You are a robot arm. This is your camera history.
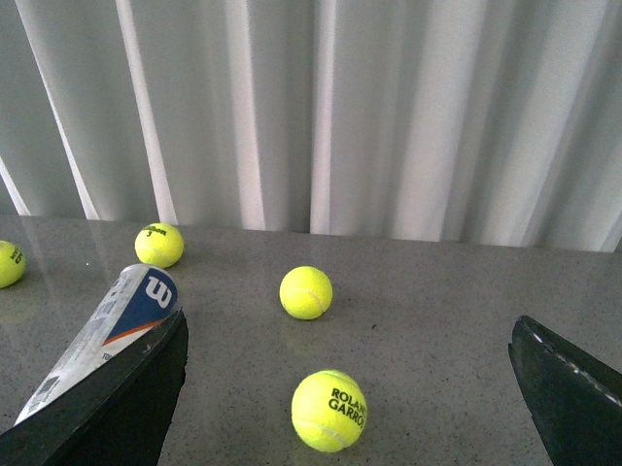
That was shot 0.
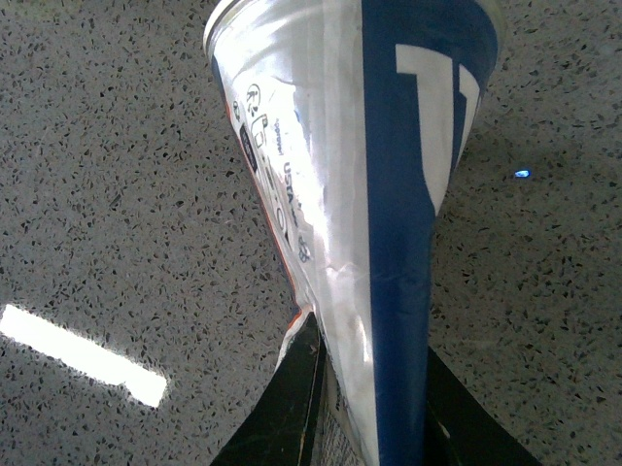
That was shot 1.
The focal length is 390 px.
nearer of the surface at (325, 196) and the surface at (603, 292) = The surface at (325, 196).
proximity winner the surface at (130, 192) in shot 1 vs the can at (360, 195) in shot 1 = The can at (360, 195) in shot 1.
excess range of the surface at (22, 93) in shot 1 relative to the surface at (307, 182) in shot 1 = 11.2 centimetres.
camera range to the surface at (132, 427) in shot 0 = 7.5 centimetres.
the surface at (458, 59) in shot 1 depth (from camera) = 6.7 centimetres.
